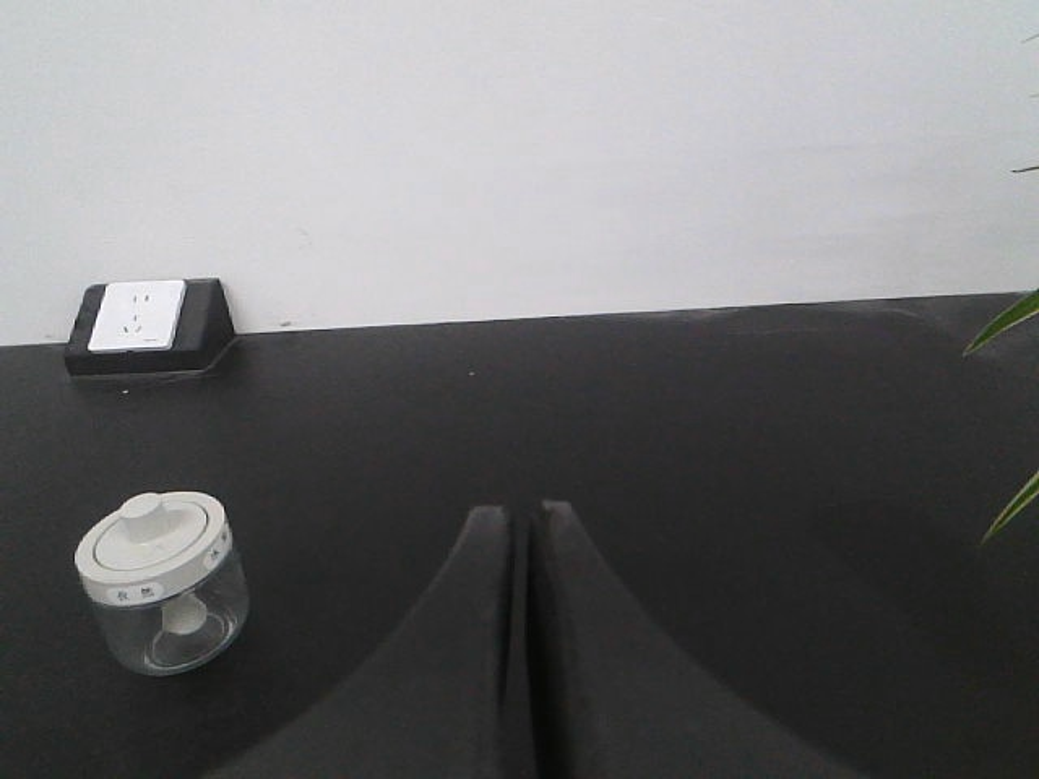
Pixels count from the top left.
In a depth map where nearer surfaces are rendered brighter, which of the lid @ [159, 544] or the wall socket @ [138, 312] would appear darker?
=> the wall socket
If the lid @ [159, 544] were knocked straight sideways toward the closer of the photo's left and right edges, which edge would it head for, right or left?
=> left
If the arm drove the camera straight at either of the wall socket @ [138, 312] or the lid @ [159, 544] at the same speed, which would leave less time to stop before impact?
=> the lid
